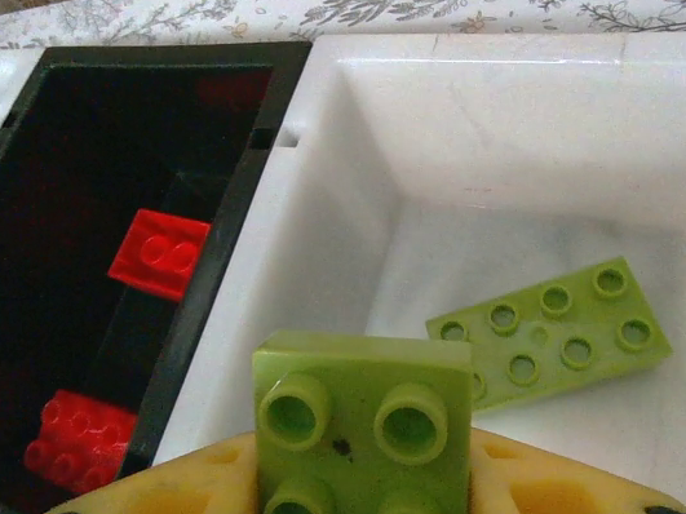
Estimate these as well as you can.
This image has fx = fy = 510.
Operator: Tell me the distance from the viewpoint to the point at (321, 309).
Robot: 15.1 centimetres.
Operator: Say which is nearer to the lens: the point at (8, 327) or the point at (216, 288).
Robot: The point at (216, 288).
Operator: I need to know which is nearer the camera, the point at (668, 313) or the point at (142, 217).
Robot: The point at (668, 313).
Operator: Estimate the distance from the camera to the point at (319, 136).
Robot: 13.7 centimetres.
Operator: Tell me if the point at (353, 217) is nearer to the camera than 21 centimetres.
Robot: Yes.
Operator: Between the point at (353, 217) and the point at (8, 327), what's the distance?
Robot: 13.9 centimetres.
